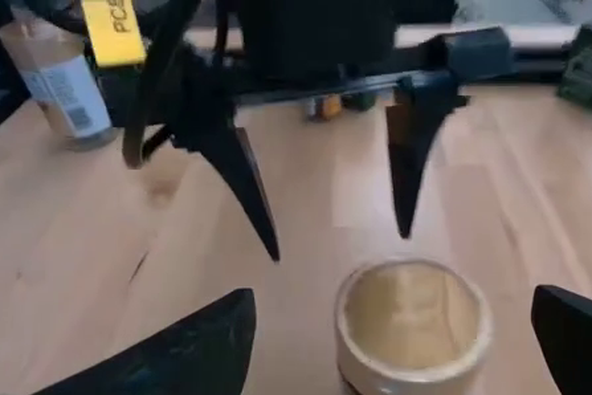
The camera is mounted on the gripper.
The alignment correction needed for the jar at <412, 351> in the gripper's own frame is 1.2 centimeters to the right and 3.4 centimeters down.
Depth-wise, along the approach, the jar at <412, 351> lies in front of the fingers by 3.0 centimeters.
